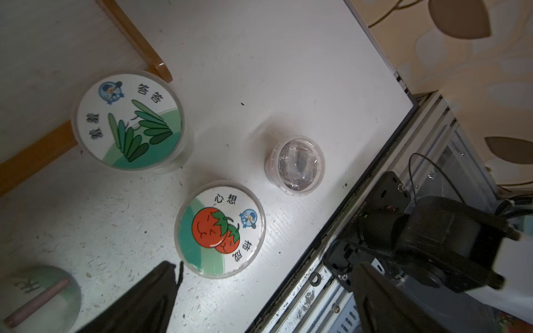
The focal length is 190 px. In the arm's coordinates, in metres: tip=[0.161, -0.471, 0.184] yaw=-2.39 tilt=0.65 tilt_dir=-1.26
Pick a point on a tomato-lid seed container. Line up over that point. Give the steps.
Tomato-lid seed container: at (220, 229)
Spot straight below the gripper: (238, 234)
Offset right in the image ≈ -0.017 m
Offset up in the image ≈ 0.005 m
Image right, in the arm's axes = (cos(yaw), sin(yaw)) = (cos(-2.39), sin(-2.39)) = (-0.731, -0.683)
Image up, in the arm's axes = (-sin(yaw), cos(yaw)) = (0.683, -0.731)
Move = offset right × image right + offset up × image up = -0.017 × (-0.731, -0.683) + 0.005 × (0.683, -0.731) = (0.016, 0.008) m
Goal = tip + move = (0.161, -0.471) + (0.016, 0.008) = (0.177, -0.463) m
Distance to move = √(0.016² + 0.008²) = 0.018 m
Lined up to begin with (within 0.02 m)? 0.018 < 0.02, so yes
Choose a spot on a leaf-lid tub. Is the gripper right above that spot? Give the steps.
Leaf-lid tub: at (128, 121)
Spot straight below the gripper: (238, 234)
Offset right in the image ≈ -0.093 m
Offset up in the image ≈ 0.091 m
Image right, in the arm's axes = (cos(yaw), sin(yaw)) = (cos(-2.39), sin(-2.39)) = (-0.731, -0.683)
Image up, in the arm's axes = (-sin(yaw), cos(yaw)) = (0.683, -0.731)
Move = offset right × image right + offset up × image up = -0.093 × (-0.731, -0.683) + 0.091 × (0.683, -0.731) = (0.130, -0.003) m
Goal = tip + move = (0.161, -0.471) + (0.130, -0.003) = (0.291, -0.474) m
Distance to move = √(0.130² + (-0.003)²) = 0.130 m
Lined up (within 0.02 m)? 0.130 ≥ 0.02, so no
